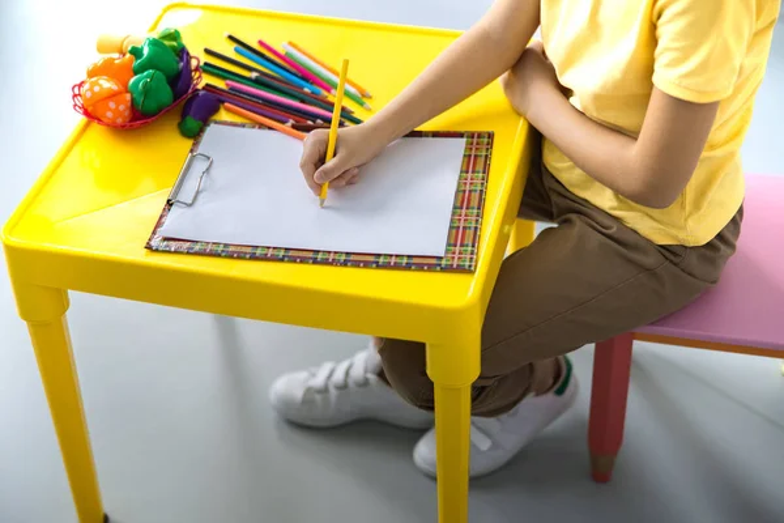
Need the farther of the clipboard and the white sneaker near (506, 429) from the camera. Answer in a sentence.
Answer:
I think the white sneaker.
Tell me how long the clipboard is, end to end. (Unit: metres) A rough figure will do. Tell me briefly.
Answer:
Probably 0.3 metres.
